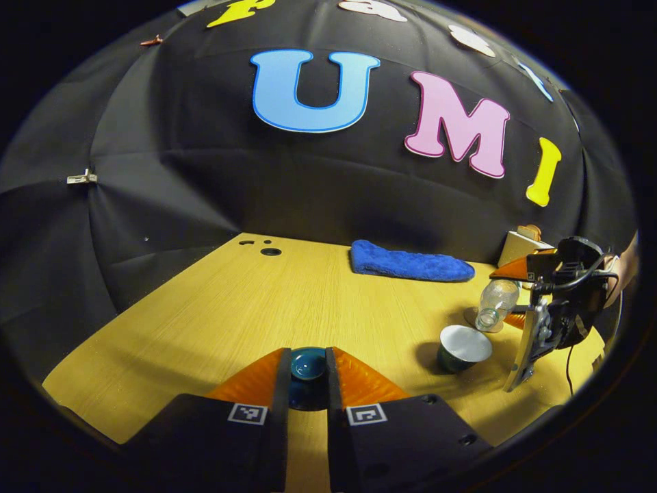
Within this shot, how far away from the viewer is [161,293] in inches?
11.12

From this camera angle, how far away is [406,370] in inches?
8.77

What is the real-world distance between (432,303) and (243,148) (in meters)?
0.621

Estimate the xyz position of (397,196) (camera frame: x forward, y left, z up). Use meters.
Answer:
(0.600, -0.200, 0.163)

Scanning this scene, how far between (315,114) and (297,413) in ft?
2.072

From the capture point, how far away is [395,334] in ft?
0.992

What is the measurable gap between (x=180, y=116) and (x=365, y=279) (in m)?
0.712

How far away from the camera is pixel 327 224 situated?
2.169ft

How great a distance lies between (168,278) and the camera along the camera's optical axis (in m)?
0.554

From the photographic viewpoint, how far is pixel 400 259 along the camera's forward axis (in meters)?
0.615

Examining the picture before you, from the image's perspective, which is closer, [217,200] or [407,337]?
[407,337]

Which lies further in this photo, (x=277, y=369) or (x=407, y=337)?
(x=407, y=337)

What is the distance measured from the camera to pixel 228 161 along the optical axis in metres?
0.530

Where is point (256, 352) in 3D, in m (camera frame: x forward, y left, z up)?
(0.222, 0.081, -0.140)

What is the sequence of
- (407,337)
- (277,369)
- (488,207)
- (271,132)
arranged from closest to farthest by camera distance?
1. (277,369)
2. (407,337)
3. (271,132)
4. (488,207)

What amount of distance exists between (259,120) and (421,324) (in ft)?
2.065

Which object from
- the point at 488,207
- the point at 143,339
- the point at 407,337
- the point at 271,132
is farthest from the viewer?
the point at 488,207

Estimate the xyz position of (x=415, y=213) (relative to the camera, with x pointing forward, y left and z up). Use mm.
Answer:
(624, -262, 110)

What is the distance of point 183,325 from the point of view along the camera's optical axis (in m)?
0.229

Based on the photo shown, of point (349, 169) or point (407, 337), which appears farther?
point (349, 169)

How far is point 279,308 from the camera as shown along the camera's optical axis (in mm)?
329

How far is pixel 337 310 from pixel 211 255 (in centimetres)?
34.9

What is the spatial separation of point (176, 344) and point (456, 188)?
759 millimetres
